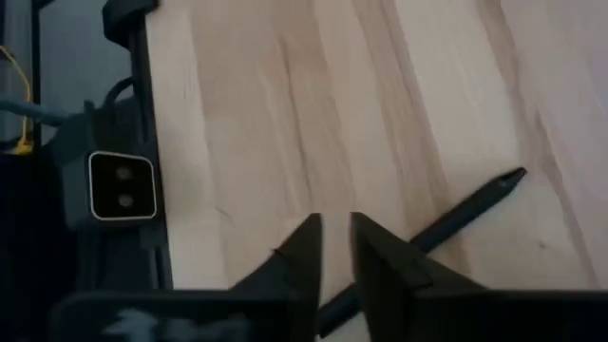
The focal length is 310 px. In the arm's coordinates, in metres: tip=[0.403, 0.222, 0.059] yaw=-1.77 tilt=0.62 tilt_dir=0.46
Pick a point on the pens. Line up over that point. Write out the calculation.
Pens: at (446, 228)
Spot straight below the gripper: (370, 219)
Error right in the picture ≈ 0.037 m
Error up in the picture ≈ -0.004 m
Picture right, in the arm's axes = (cos(yaw), sin(yaw)) = (cos(-1.77), sin(-1.77)) = (-0.198, -0.980)
Picture up, in the arm's axes = (-sin(yaw), cos(yaw)) = (0.980, -0.198)
Move = error right × picture right + error up × picture up = 0.037 × (-0.198, -0.980) + (-0.004) × (0.980, -0.198) = (-0.011, -0.035) m
Target = tip + move = (0.403, 0.222) + (-0.011, -0.035) = (0.392, 0.187) m
Length of the move = √((-0.011)² + (-0.035)²) = 0.037 m
Lined up to begin with (within 0.02 m)? 0.037 ≥ 0.02, so no
